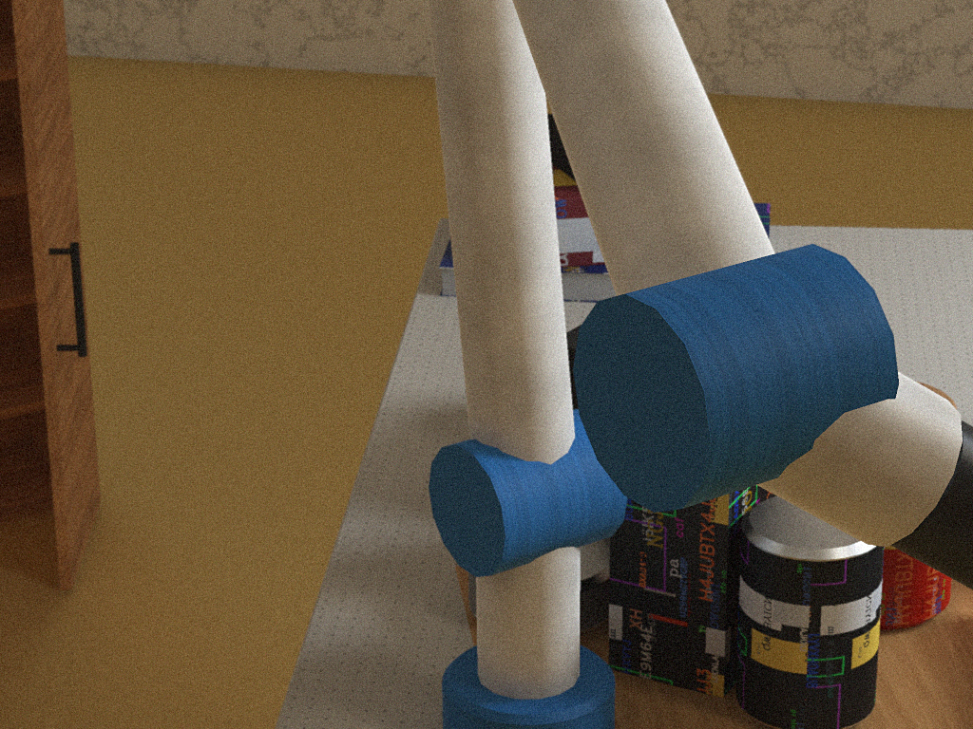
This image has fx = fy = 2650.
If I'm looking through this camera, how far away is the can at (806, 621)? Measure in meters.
1.36

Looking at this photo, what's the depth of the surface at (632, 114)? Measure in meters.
0.89

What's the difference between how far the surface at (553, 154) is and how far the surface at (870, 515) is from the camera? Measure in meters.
1.17

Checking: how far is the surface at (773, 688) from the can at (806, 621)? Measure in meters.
0.05

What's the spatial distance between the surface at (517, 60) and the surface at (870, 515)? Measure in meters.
0.48

